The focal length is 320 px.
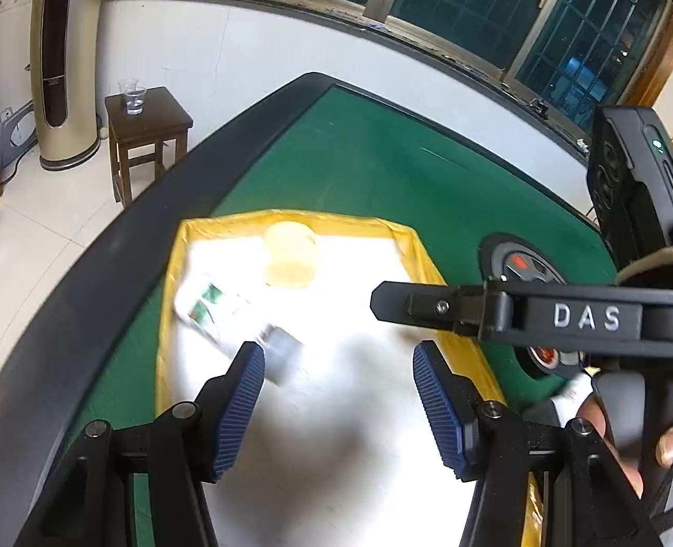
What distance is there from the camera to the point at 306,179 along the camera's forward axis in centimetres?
33.4

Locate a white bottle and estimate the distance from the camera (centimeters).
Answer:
(229,313), 17.0 centimeters

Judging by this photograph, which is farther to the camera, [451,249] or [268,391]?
[451,249]

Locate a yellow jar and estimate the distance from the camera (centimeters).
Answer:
(291, 255), 21.3 centimeters

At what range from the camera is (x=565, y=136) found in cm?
108.1

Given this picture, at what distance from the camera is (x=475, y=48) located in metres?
1.059

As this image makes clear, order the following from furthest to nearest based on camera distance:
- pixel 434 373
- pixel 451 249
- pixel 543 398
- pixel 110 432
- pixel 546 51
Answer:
pixel 546 51
pixel 451 249
pixel 543 398
pixel 434 373
pixel 110 432

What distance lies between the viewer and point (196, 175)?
274 mm

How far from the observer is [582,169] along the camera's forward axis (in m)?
1.157

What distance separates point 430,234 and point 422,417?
0.209 metres

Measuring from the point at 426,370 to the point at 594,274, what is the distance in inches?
23.94

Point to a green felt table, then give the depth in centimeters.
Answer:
[364,167], 39.3 centimeters

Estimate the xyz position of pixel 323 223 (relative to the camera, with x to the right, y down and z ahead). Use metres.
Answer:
(-0.010, -0.036, 0.233)

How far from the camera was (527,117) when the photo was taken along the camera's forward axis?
107.7 centimetres

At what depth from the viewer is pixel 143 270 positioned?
0.634ft

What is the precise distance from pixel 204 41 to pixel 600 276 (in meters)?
1.606

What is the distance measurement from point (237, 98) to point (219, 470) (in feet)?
4.926

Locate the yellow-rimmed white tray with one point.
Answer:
(296, 221)

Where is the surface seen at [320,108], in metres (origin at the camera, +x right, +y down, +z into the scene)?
(-0.027, -0.271, 0.479)

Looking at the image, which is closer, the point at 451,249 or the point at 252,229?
the point at 252,229

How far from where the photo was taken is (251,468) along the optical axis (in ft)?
0.479
